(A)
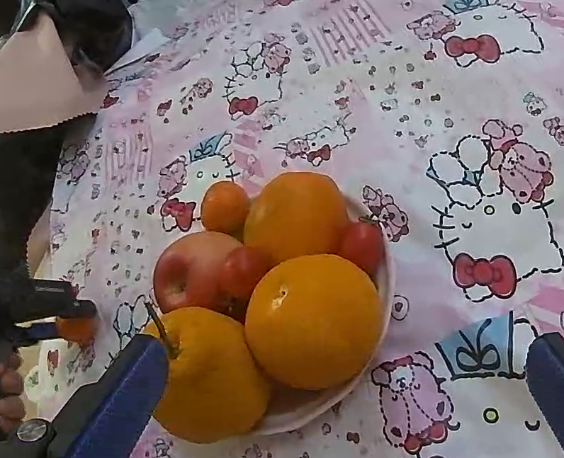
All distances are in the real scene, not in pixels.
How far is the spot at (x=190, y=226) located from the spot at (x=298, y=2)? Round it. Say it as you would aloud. thirty-seven centimetres
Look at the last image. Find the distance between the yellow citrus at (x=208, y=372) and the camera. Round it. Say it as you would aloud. twenty-two centimetres
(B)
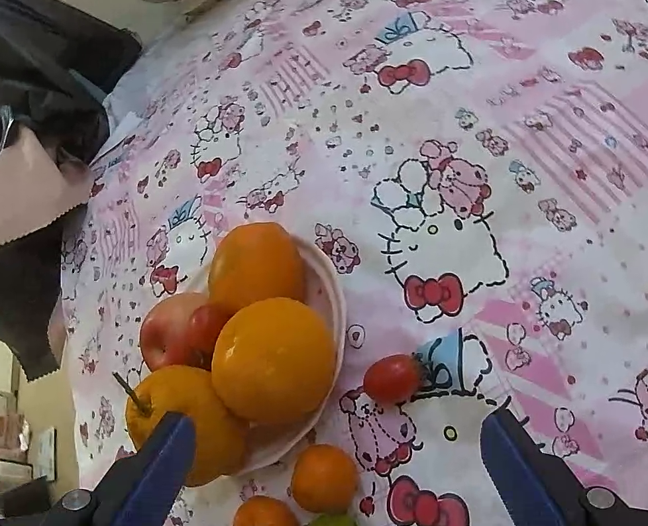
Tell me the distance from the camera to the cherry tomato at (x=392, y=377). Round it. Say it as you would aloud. twenty-three centimetres
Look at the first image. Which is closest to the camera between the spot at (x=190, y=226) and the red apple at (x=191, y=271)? the red apple at (x=191, y=271)
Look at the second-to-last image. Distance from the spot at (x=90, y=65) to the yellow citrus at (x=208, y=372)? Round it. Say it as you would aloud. seventy centimetres
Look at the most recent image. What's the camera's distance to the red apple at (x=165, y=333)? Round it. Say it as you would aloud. twenty-nine centimetres
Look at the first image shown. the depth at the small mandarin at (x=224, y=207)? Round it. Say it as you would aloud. thirty-four centimetres
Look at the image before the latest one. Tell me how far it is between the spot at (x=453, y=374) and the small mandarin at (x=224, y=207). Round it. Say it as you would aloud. twenty-one centimetres
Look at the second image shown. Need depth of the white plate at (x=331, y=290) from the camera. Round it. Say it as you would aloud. twenty-nine centimetres
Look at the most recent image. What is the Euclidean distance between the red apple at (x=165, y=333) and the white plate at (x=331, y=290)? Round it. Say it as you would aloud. thirteen centimetres
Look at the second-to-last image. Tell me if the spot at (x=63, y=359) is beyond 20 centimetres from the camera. yes
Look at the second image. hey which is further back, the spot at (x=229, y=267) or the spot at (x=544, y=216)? the spot at (x=229, y=267)
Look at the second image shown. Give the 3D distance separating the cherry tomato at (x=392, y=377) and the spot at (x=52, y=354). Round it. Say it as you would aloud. sixty-three centimetres
